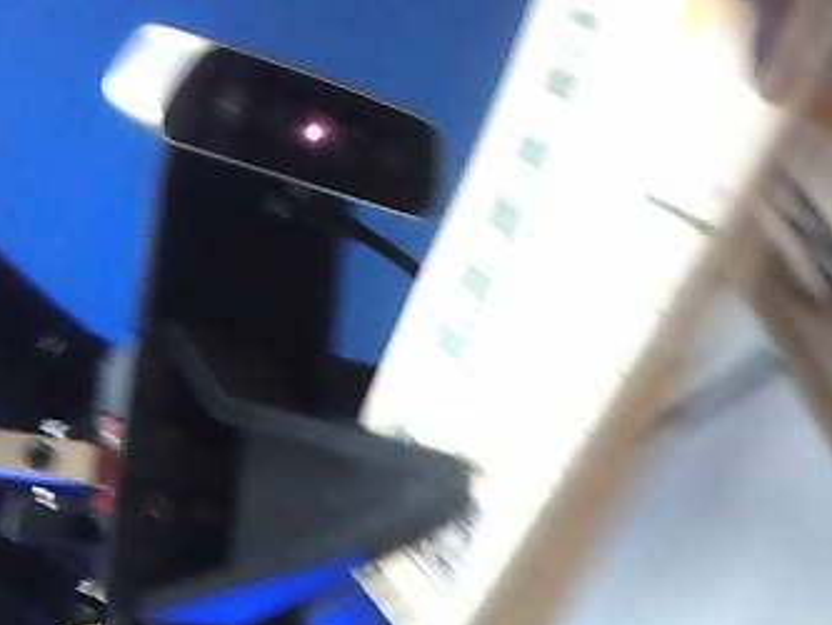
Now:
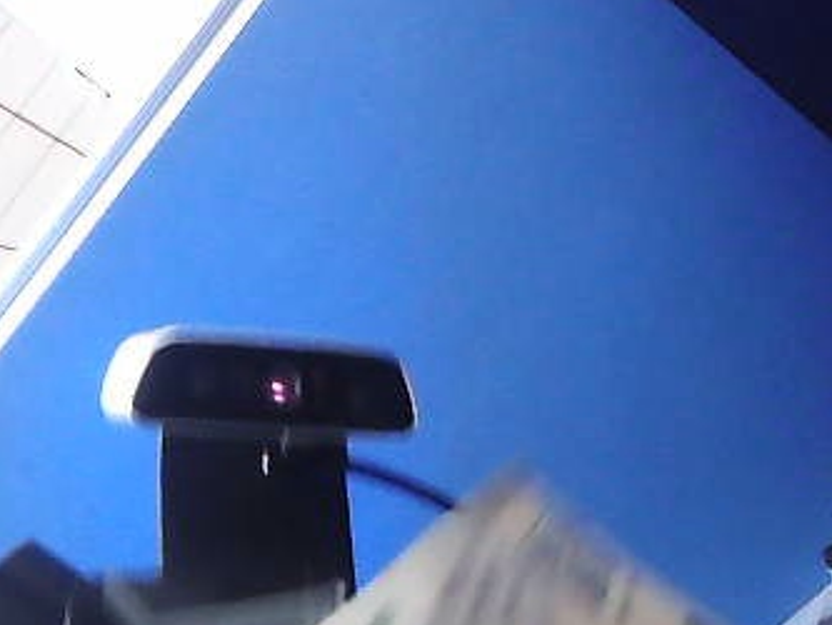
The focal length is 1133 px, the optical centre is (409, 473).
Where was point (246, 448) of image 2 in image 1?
moved
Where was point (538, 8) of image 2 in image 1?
out of view
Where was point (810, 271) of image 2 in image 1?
out of view
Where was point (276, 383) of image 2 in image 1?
moved
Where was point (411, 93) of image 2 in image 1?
out of view
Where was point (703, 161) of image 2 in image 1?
out of view
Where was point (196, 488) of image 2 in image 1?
moved
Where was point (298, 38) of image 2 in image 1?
out of view
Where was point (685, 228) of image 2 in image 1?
out of view
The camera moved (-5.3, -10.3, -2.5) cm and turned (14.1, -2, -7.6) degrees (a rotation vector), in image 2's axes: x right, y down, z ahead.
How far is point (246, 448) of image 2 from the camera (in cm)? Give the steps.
Match in image 1: it moved, so can't triangulate
Estimated depth ≈ 28.1 cm
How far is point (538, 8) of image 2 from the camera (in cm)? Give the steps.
Match in image 1: out of view, so can't triangulate
Estimated depth ≈ 56.1 cm
